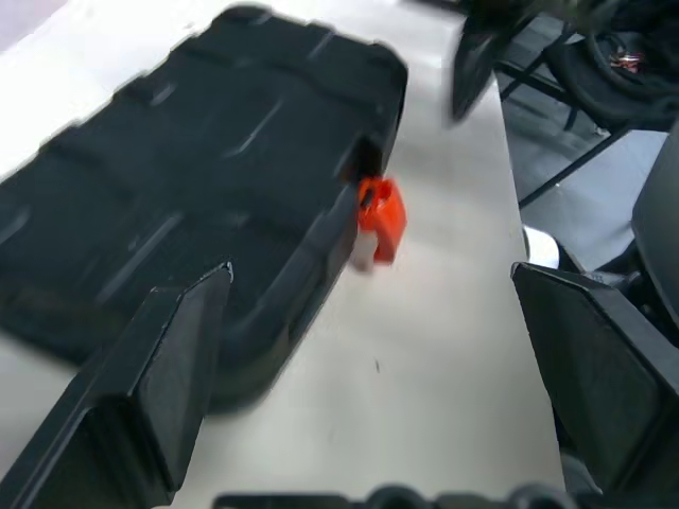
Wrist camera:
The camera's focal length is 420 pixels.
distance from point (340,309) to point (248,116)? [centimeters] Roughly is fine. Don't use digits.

eleven centimetres

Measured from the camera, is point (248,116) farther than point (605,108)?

no

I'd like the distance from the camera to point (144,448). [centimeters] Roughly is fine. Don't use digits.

six centimetres

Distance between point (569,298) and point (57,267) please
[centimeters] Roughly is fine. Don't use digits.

fifteen centimetres

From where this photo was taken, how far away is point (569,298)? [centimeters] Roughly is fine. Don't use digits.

eight centimetres

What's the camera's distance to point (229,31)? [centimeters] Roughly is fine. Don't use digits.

twenty-five centimetres

